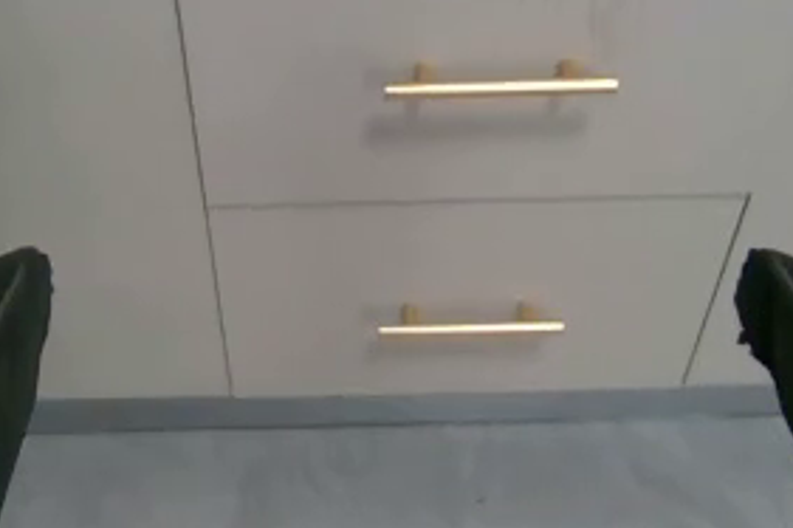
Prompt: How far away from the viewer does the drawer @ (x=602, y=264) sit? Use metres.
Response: 0.670 m

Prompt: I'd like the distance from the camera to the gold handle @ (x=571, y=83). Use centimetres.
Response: 54.8 cm

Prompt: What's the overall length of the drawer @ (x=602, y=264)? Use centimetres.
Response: 36.5 cm

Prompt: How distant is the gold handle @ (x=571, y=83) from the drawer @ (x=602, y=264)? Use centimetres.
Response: 16.8 cm

